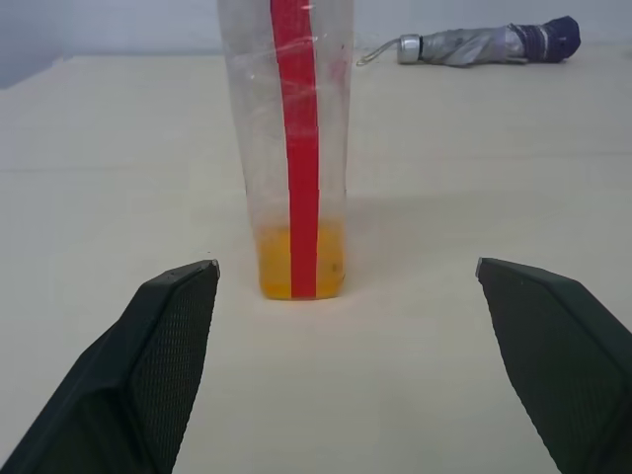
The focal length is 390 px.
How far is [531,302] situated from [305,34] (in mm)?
111

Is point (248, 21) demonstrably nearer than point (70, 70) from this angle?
Yes

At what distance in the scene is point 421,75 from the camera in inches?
18.80

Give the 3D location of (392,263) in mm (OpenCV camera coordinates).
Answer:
(39, 12, 202)

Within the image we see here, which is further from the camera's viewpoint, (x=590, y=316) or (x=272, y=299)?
(x=272, y=299)

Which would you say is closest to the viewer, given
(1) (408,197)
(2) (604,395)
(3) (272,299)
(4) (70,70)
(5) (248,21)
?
(2) (604,395)

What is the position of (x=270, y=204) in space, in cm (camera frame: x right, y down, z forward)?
(-1.9, -1.5, 16.5)

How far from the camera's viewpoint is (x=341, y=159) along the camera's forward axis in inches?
6.42

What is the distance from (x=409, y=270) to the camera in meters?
0.20

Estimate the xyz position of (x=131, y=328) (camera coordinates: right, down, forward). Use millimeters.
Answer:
(-31, 15, 65)

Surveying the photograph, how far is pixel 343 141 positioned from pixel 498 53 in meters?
0.45

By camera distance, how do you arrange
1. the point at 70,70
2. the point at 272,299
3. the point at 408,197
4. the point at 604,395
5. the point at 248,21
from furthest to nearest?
the point at 70,70 → the point at 408,197 → the point at 272,299 → the point at 248,21 → the point at 604,395

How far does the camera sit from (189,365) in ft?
0.26

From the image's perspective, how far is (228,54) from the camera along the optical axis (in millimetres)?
142

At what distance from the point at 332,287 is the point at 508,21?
574mm

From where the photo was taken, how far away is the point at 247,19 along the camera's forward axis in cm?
13.4

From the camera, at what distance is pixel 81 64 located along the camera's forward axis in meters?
0.54

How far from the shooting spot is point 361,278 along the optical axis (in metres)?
0.19

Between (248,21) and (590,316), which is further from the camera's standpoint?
(248,21)

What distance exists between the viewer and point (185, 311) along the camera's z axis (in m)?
0.08

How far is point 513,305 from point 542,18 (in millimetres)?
648

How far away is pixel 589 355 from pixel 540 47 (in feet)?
1.81
